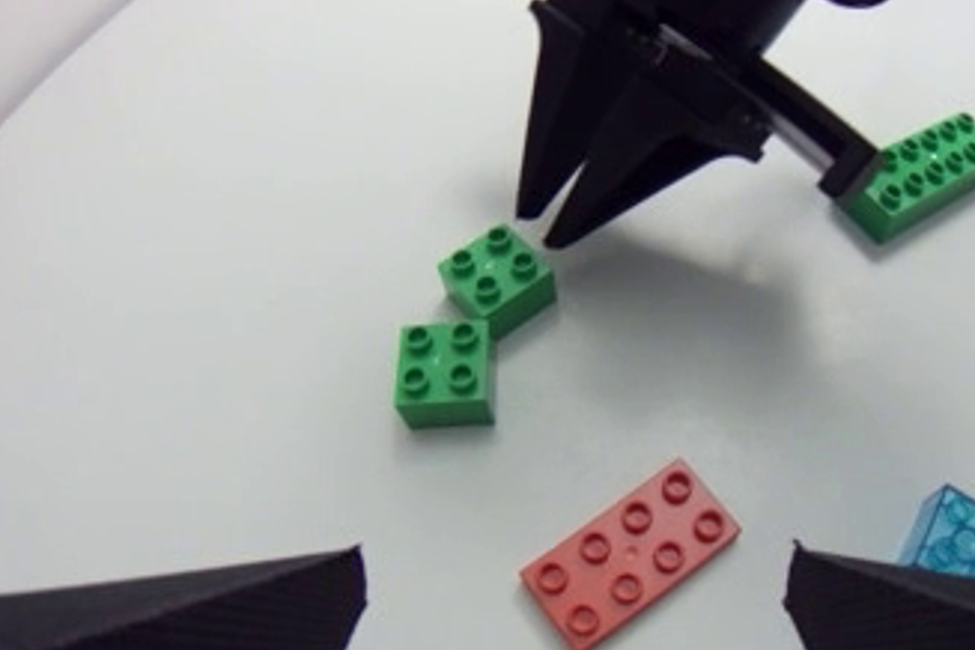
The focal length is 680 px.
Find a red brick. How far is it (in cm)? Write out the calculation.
Position in the image: (627, 553)
Opposite edges: (549, 615), (712, 493)
Apparent span = sqrt((712 - 549)^2 + (615 - 493)^2) = 204 px
Real span: about 6.2 cm
Distance = focal length * real span / apparent span = 680 * 6.2 / 204 = 20.7 cm
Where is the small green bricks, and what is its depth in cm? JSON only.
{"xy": [469, 338], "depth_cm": 22.4}
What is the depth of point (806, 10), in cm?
34.6
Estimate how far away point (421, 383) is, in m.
0.218
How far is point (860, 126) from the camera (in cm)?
29.5
